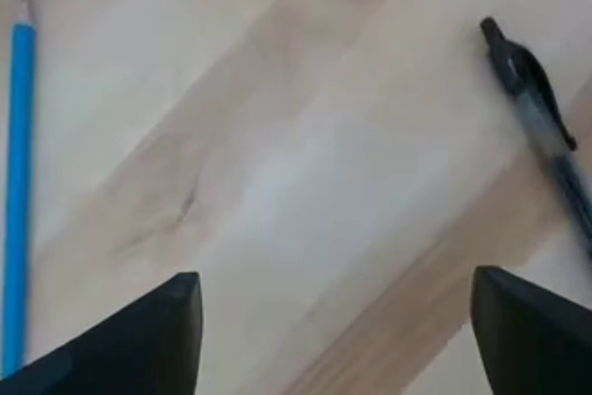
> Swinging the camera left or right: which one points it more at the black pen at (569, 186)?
right
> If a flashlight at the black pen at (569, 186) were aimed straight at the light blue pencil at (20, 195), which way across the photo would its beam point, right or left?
left
